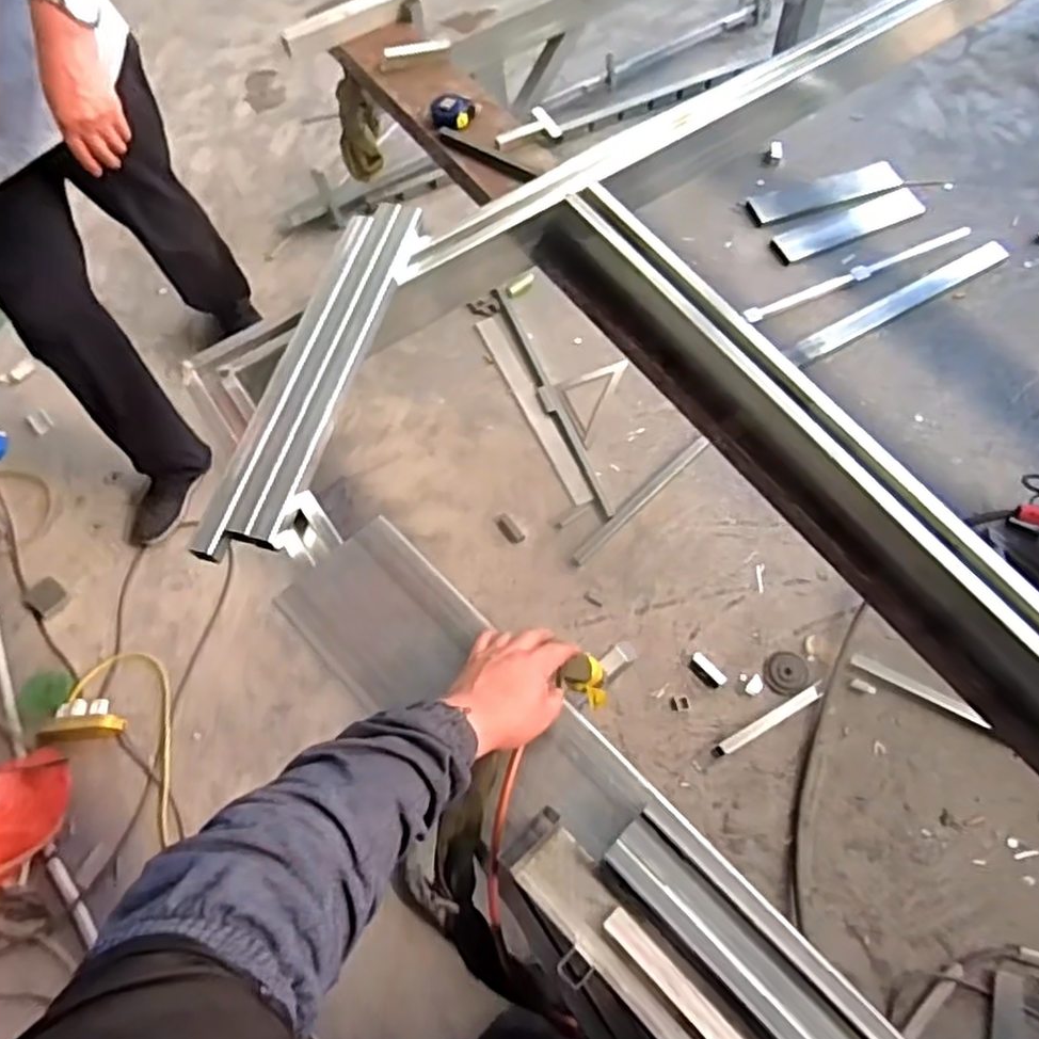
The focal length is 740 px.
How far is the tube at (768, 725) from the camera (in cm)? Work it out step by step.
Edge pixels: (716, 754), (821, 689)
True size ≈ 25.8 cm
Size in pixels = √((821 − 716)² + (754 − 689)²) = 123 px
Depth = focal length × true size ÷ size in pixels = 740 × 25.8 ÷ 123 = 155.2 cm
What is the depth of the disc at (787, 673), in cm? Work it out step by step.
Edge pixels: (762, 673), (811, 673)
True size ≈ 10.7 cm
Size in pixels = 811 − 762 = 49 px
Depth = focal length × true size ÷ size in pixels = 740 × 10.7 ÷ 49 = 161.6 cm
